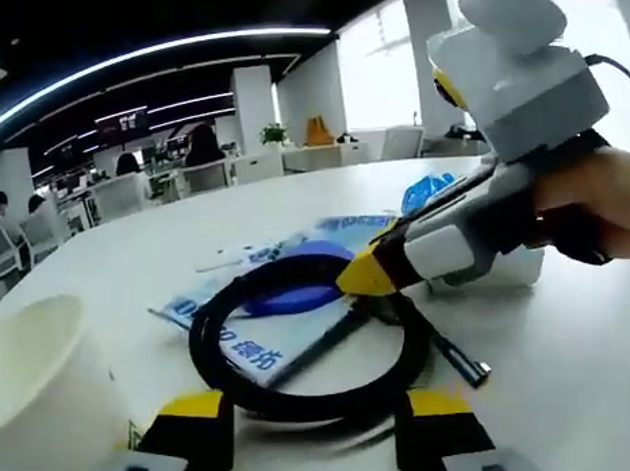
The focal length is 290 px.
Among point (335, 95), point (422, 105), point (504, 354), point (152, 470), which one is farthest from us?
point (335, 95)

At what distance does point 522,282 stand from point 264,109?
5.530 m

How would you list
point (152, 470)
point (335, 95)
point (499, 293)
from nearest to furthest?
point (152, 470) < point (499, 293) < point (335, 95)

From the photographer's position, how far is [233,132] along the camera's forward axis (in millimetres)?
5198

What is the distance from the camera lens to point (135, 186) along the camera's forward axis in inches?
90.49

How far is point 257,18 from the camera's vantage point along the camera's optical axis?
3.252m

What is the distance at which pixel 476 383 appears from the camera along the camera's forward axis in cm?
11.1

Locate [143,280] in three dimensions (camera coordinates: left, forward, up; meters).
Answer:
(0.199, 0.290, -0.048)

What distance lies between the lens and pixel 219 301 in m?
0.166

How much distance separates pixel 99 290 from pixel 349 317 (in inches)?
12.07

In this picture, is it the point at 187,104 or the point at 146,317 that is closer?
the point at 146,317

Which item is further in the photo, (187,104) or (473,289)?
(187,104)

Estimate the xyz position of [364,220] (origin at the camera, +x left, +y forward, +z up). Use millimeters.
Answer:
(-51, 295, 16)

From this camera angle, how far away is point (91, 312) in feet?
0.751

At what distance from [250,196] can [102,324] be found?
0.499 metres

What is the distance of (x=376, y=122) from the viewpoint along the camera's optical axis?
3.715 metres

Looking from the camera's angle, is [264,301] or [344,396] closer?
[344,396]

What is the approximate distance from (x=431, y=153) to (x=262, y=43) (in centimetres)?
371.5

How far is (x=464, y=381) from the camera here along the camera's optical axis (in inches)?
4.56

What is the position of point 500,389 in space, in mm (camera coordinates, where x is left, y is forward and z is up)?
(-93, 106, -75)

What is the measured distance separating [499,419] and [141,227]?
68.6 centimetres

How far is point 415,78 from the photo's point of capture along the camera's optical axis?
282.1 cm

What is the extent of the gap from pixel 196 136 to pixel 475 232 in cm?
294.4
